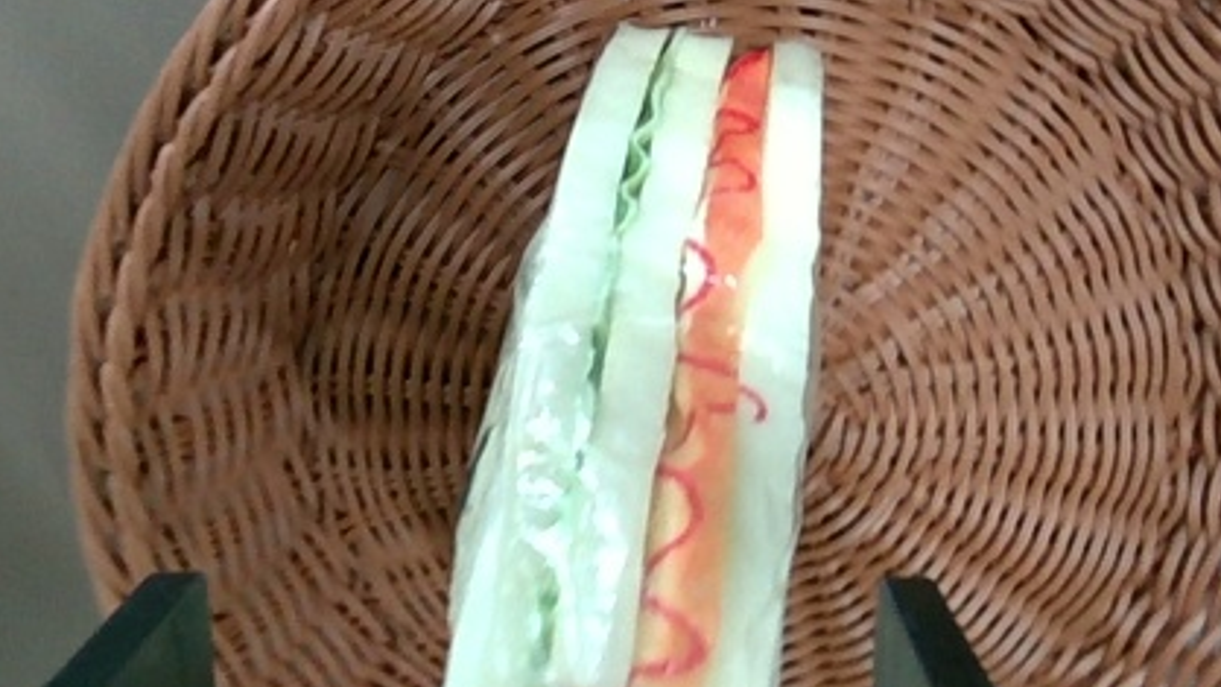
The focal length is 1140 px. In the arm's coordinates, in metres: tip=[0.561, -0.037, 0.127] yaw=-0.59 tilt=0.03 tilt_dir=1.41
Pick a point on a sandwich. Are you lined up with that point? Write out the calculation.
Sandwich: pixel (644, 454)
Where the gripper would land: (558, 559)
Gap right in the picture ~ 0.013 m
Gap up in the picture ~ 0.013 m
Picture right, in the arm's axes = (cos(yaw), sin(yaw)) = (cos(-0.59), sin(-0.59)) = (0.831, -0.556)
Picture up, in the arm's axes = (-sin(yaw), cos(yaw)) = (0.556, 0.831)
Move = gap right * picture right + gap up * picture up = 0.013 * (0.831, -0.556) + 0.013 * (0.556, 0.831) = (0.018, 0.004) m
Goal = tip + move = (0.561, -0.037) + (0.018, 0.004) = (0.579, -0.033) m
Distance to move = sqrt(0.018**2 + 0.004**2) = 0.018 m
Lined up (within 0.02 m)? 0.018 < 0.02, so yes
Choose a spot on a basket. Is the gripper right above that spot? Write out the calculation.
Basket: pixel (1155, 97)
Where the gripper would land: (558, 559)
Gap right in the picture ~ 0.128 m
Gap up in the picture ~ 0.068 m
Picture right, in the arm's axes = (cos(yaw), sin(yaw)) = (cos(-0.59), sin(-0.59)) = (0.831, -0.556)
Picture up, in the arm's axes = (-sin(yaw), cos(yaw)) = (0.556, 0.831)
Move = gap right * picture right + gap up * picture up = 0.128 * (0.831, -0.556) + 0.068 * (0.556, 0.831) = (0.144, -0.015) m
Goal = tip + move = (0.561, -0.037) + (0.144, -0.015) = (0.705, -0.052) m
Distance to move = sqrt(0.144**2 + (-0.015)**2) = 0.145 m
Lined up (within 0.02 m)? 0.145 >= 0.02, so no
